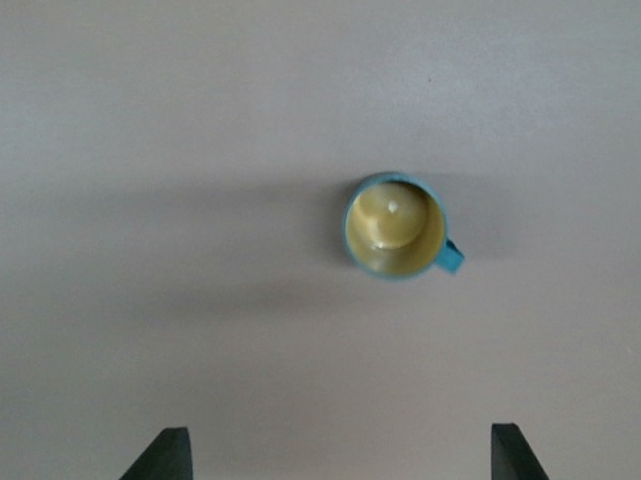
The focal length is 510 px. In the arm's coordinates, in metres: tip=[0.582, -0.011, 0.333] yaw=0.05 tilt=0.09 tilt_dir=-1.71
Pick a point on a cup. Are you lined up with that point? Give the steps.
Cup: at (393, 220)
Where the gripper would land: (365, 241)
Gap right in the image ≈ 0.027 m
Gap up in the image ≈ 0.019 m
Image right, in the arm's axes = (cos(yaw), sin(yaw)) = (cos(0.05), sin(0.05)) = (0.999, 0.050)
Image up, in the arm's axes = (-sin(yaw), cos(yaw)) = (-0.050, 0.999)
Move = gap right × image right + gap up × image up = 0.027 × (0.999, 0.050) + 0.019 × (-0.050, 0.999) = (0.026, 0.020) m
Target = tip + move = (0.582, -0.011) + (0.026, 0.020) = (0.608, 0.009) m
Length of the move = √(0.026² + 0.020²) = 0.033 m
Lined up (within 0.02 m)? 0.033 ≥ 0.02, so no
